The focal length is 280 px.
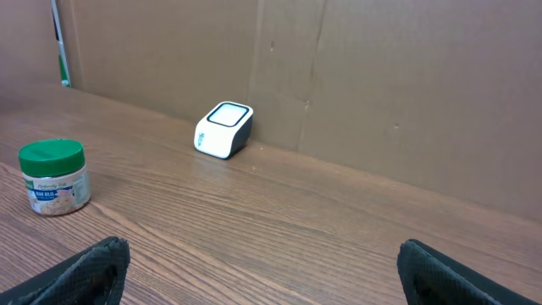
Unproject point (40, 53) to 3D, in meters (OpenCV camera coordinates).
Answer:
(-0.788, -0.337, 0.938)

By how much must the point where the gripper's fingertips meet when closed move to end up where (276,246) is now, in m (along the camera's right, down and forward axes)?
(0.011, 0.093, 0.271)

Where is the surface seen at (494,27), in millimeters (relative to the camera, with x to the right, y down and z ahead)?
(374, -205, 450)

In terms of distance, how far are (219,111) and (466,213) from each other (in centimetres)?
53.3

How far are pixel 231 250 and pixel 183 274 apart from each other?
0.217 feet

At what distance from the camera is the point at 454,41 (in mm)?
478

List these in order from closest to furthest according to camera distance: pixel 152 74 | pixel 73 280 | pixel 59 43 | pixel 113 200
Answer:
pixel 73 280, pixel 113 200, pixel 152 74, pixel 59 43

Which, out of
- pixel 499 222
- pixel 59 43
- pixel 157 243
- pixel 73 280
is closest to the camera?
pixel 73 280

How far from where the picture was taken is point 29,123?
0.604 meters

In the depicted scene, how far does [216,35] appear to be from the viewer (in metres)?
0.658

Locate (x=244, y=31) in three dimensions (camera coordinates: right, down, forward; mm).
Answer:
(-55, -273, 626)

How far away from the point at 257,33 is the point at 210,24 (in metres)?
0.129

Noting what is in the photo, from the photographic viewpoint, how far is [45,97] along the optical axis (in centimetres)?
77.8

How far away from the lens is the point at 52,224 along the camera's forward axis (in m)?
0.347

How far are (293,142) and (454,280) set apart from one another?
0.600m

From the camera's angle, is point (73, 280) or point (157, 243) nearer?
point (73, 280)

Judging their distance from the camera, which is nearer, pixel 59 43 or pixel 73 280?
pixel 73 280

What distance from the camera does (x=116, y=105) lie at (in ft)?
2.638

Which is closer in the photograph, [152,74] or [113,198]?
[113,198]

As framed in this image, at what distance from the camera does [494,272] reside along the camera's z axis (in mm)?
378

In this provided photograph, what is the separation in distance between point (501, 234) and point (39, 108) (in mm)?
1045

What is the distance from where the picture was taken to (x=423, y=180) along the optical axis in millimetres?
575

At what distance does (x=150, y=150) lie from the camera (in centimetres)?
57.1

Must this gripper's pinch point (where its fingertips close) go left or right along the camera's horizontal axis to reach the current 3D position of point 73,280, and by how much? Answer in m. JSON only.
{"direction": "left", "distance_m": 0.048}

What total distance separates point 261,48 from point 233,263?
0.470 metres

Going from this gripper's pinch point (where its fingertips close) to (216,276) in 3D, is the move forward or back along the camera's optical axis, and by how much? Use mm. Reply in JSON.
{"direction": "forward", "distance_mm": 216}

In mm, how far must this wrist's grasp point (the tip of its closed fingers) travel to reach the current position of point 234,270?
253
